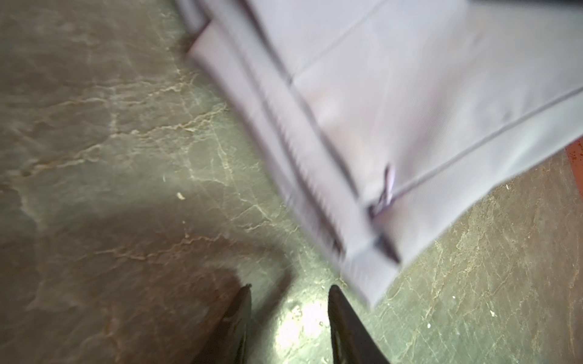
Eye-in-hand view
Q1. The spot at pixel 72,306 — depth?
A1. Approximately 0.074 m.

Q2. How far back from the spot at pixel 125,308 is the spot at pixel 277,271 along the optical axis?
A2. Approximately 0.028 m.

Q3. Where along the depth axis is the spot at pixel 170,275, counting from the camera?
A3. Approximately 0.088 m.

Q4. Tell me how far it is between the spot at pixel 170,275 and the spot at pixel 120,141.
A4. Approximately 0.058 m.

Q5. Looking at this photo, what's the depth of the spot at pixel 222,305?
A5. Approximately 0.095 m.

